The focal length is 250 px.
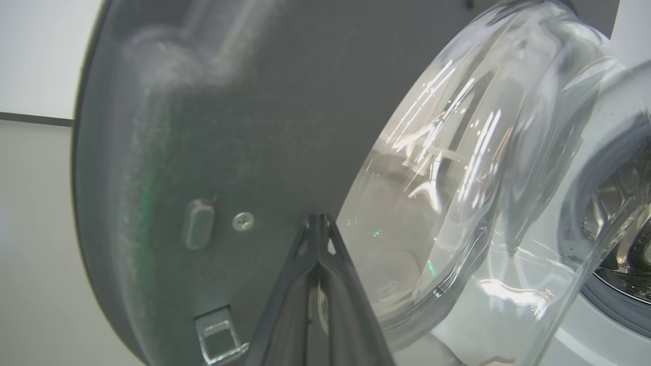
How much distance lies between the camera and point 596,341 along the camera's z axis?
350 millimetres
